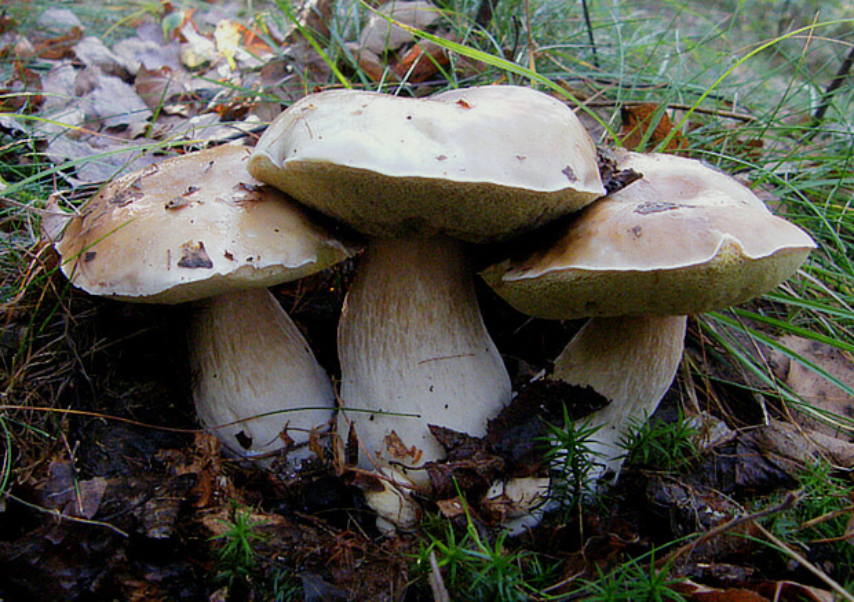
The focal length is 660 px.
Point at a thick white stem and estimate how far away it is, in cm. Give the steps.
Position in the image: (416, 353)
Opposite edges: (416, 240), (416, 482)
Apparent span = 482 − 240 = 242 px
Real span ≈ 10.1 cm
Depth = focal length × real span / apparent span = 660 × 10.1 / 242 = 27.5 cm
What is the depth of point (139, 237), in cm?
22.4
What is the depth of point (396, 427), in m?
0.271
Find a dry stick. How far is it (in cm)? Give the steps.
Position in the image: (679, 108)
Opposite edges: (586, 102), (755, 117)
Apparent span = √((755 − 586)² + (117 − 102)²) = 170 px
Real span ≈ 9.7 cm
Depth = focal length × real span / apparent span = 660 × 9.7 / 170 = 37.7 cm
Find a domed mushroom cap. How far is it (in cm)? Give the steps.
Position in the image: (431, 160)
Opposite edges: (252, 154), (597, 165)
Apparent span = √((597 − 252)² + (165 − 154)²) = 345 px
Real span ≈ 11.0 cm
Depth = focal length × real span / apparent span = 660 × 11.0 / 345 = 21.0 cm
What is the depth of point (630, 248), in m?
0.206
